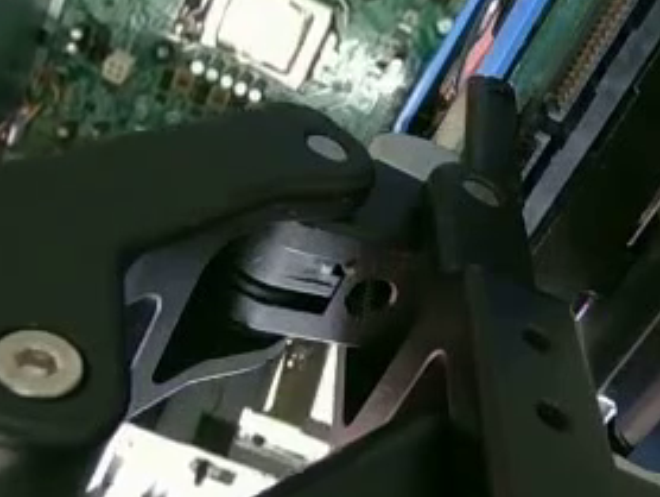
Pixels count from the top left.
Between the spot at pixel (x=658, y=63) and the spot at pixel (x=302, y=89), the one lying at greater depth is the spot at pixel (x=302, y=89).
The Euclidean distance from the spot at pixel (x=392, y=481) to the spot at pixel (x=658, y=63) measures 75 mm.
The Euclidean distance from the spot at pixel (x=373, y=63) to the spot at pixel (x=302, y=89) measures 38 mm.
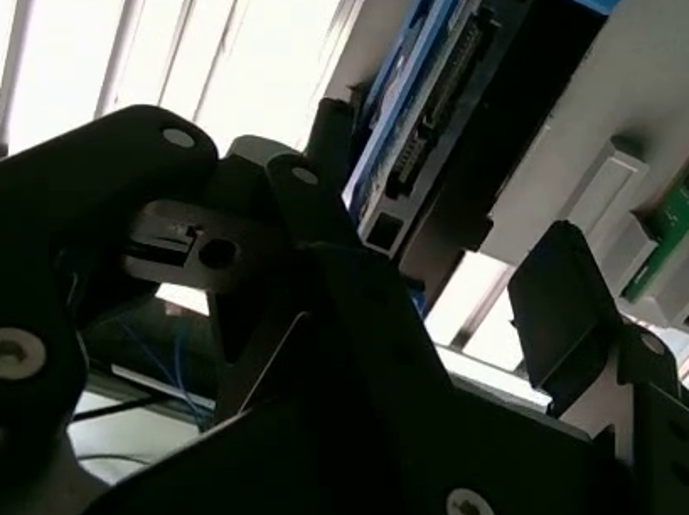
Between the spot at pixel (x=299, y=29) and the spot at pixel (x=177, y=180), the one lying at greater depth is the spot at pixel (x=299, y=29).
The Euclidean distance from the spot at pixel (x=304, y=174) to the spot at pixel (x=177, y=180) measures 23 mm.
The Euclidean distance from the spot at pixel (x=514, y=431) to the spot at pixel (x=91, y=192) measures 63 mm.
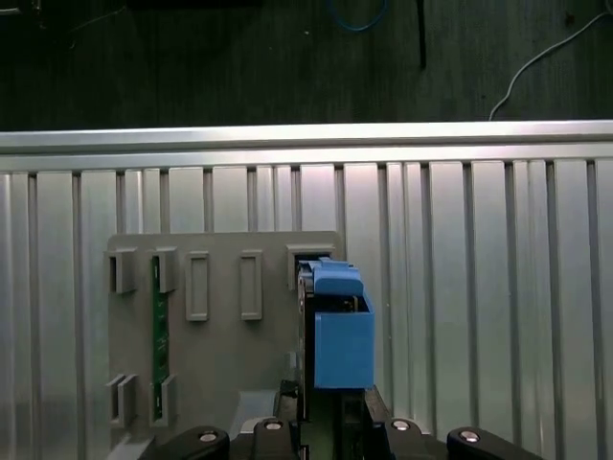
Between the spot at pixel (x=558, y=49) and the spot at pixel (x=426, y=265), the one lying at greater depth is the spot at pixel (x=558, y=49).
The Euclidean distance from the spot at pixel (x=48, y=97) to the spot at pixel (x=31, y=195) measures 1027 mm.
The Euclidean distance from the spot at pixel (x=50, y=149) to the spot at pixel (x=426, y=265) measures 357 mm.
